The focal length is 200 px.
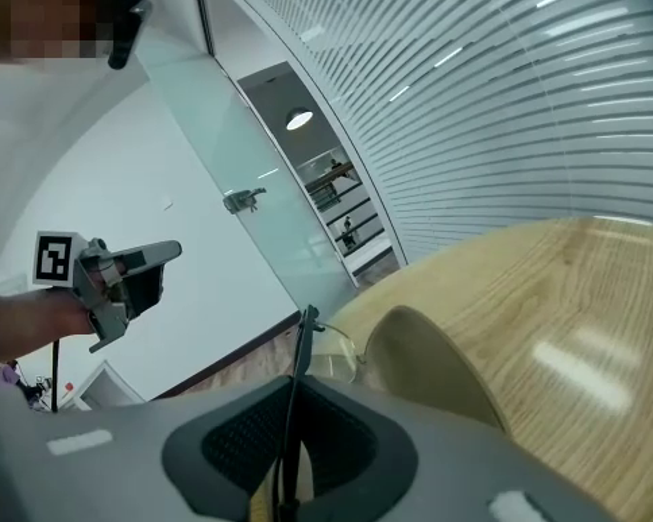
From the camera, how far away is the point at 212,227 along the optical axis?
4.675 ft

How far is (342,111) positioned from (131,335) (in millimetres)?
2249

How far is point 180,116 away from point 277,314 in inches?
59.80

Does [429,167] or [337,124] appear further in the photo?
[337,124]

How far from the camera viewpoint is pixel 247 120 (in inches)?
49.79

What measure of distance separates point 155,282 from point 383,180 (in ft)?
2.226

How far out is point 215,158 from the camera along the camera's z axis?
73.1 cm

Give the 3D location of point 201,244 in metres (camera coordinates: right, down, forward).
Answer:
(-0.974, -0.142, 1.414)

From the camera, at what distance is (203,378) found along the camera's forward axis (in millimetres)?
1536

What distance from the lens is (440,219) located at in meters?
0.545

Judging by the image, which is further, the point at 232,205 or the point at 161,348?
the point at 161,348

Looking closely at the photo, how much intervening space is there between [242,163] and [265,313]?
1194mm

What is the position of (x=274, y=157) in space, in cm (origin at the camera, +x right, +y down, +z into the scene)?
(-38.3, -81.5, 146.3)

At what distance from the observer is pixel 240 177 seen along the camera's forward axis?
33.81 inches

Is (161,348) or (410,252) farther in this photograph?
(161,348)

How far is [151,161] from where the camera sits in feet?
3.867

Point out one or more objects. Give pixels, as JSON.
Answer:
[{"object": "glasses case", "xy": [436, 355]}, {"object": "table", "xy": [599, 327]}]

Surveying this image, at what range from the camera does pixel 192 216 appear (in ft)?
4.472
